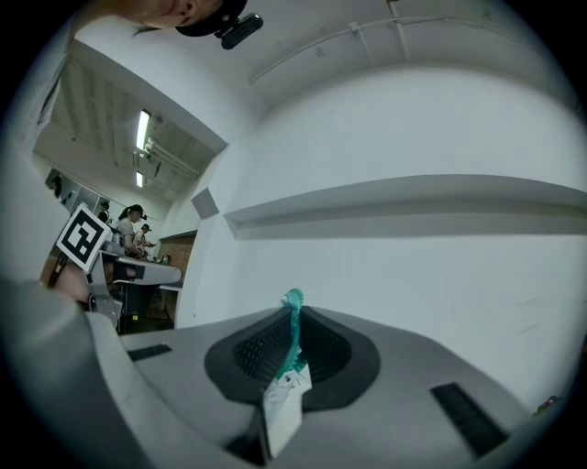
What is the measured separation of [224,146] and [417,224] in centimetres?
152.3

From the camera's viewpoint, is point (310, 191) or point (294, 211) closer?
point (310, 191)

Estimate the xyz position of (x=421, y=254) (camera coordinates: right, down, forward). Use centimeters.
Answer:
(44.3, 6.2, 38.2)

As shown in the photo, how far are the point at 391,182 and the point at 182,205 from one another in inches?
129.66

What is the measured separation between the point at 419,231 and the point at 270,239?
72.7cm

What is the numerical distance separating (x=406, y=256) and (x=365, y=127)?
1.929ft

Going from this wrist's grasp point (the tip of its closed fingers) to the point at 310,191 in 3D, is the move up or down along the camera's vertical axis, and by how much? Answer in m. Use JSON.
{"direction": "up", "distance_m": 0.235}

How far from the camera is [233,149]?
3.334 ft

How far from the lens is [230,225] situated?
0.99m

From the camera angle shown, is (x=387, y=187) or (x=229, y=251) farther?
(x=229, y=251)

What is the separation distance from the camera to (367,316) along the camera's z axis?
41.9 centimetres

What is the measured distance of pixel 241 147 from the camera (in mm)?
1083

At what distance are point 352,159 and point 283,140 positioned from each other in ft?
1.97

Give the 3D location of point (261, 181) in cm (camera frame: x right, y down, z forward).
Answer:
(-19.9, -33.1, 78.9)

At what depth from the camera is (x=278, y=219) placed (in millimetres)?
825

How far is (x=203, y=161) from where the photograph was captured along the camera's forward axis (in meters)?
2.45

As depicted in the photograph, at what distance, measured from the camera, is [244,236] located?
96.7cm

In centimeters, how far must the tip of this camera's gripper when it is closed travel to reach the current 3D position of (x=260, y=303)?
68.6

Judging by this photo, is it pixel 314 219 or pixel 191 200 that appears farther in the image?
pixel 191 200

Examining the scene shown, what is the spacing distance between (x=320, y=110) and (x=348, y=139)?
50.9 centimetres

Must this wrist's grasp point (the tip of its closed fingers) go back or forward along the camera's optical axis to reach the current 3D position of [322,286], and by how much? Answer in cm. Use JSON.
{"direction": "forward", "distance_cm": 44.5}

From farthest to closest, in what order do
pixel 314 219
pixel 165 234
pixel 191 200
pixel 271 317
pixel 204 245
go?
pixel 165 234
pixel 191 200
pixel 204 245
pixel 314 219
pixel 271 317

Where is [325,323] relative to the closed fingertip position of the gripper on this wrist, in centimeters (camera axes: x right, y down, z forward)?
(2.5, 0.0, -3.2)

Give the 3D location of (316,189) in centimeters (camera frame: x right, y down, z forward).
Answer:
(8.8, -18.9, 53.1)

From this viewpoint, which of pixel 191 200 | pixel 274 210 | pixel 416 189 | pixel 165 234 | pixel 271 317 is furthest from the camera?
pixel 165 234

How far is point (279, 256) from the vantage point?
73.0 cm

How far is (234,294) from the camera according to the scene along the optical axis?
2.744 ft
